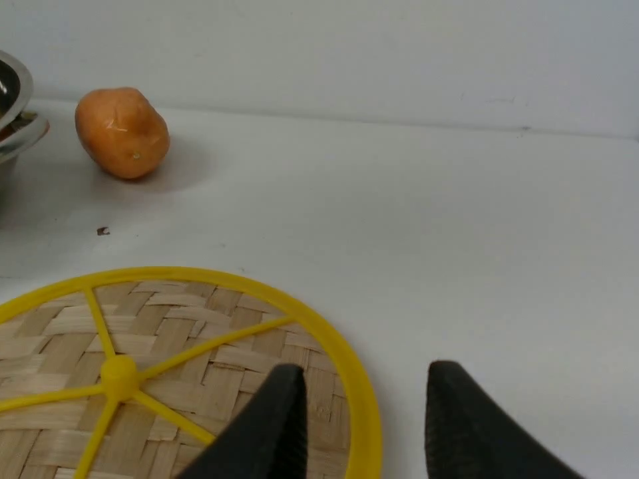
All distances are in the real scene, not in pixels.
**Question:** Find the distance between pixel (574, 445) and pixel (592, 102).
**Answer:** Approximately 14.3 inches.

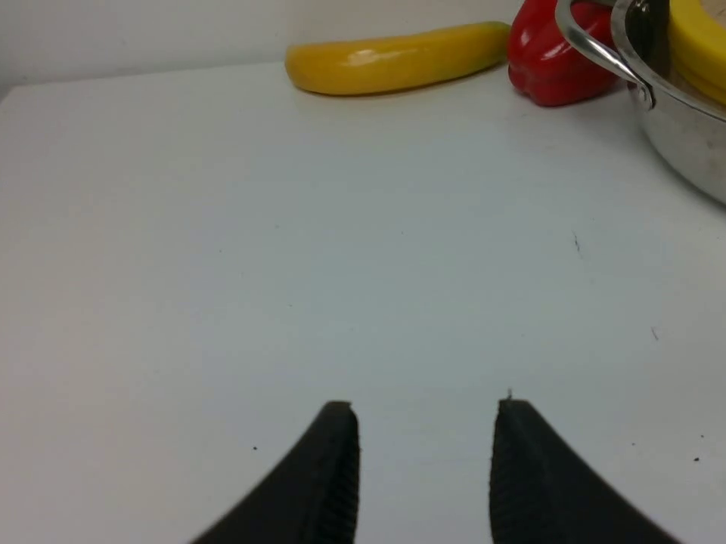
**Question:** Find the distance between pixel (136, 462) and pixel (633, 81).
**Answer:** Approximately 11.5 inches.

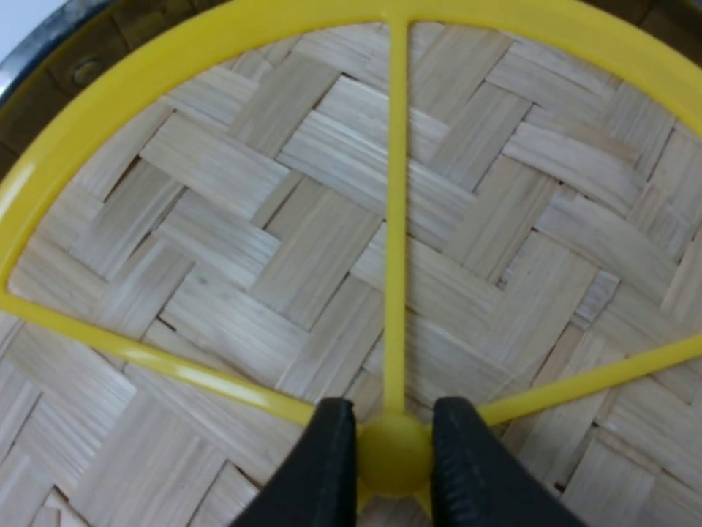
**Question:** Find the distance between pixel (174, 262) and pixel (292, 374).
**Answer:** Approximately 1.5 inches.

